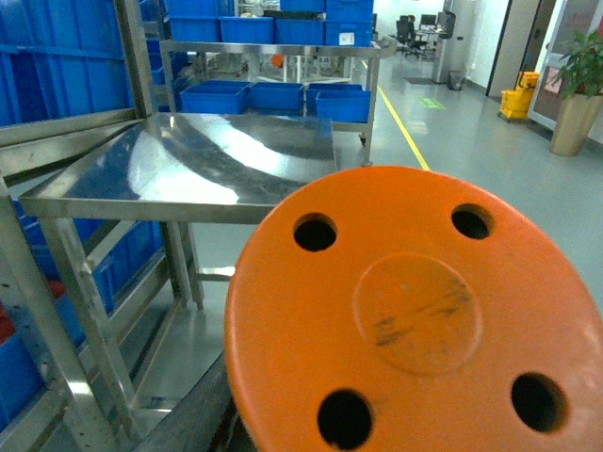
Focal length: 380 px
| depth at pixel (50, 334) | 72.7 cm. |
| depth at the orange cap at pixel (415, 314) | 7.1 cm. |
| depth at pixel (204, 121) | 112.4 cm. |
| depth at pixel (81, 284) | 74.1 cm. |
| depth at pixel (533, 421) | 7.0 cm. |
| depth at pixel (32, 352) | 73.5 cm. |
